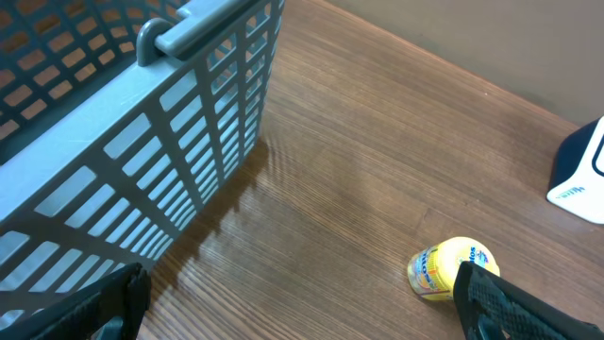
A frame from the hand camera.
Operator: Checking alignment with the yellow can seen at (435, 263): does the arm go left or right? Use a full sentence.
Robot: To reach the yellow can seen at (435, 263), the hand has to go right.
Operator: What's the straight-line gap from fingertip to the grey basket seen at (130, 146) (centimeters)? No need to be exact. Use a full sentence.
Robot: Distance from the claw tips to the grey basket seen at (130, 146) is estimated at 12 centimeters.
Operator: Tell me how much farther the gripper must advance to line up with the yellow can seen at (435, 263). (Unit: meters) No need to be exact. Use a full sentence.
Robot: Measured along the approach axis, the fingertips are short of the yellow can seen at (435, 263) by 0.16 meters.
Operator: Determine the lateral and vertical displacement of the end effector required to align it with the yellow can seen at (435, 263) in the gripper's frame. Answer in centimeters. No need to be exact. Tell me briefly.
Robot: Move the gripper 13 centimeters right and 14 centimeters down.
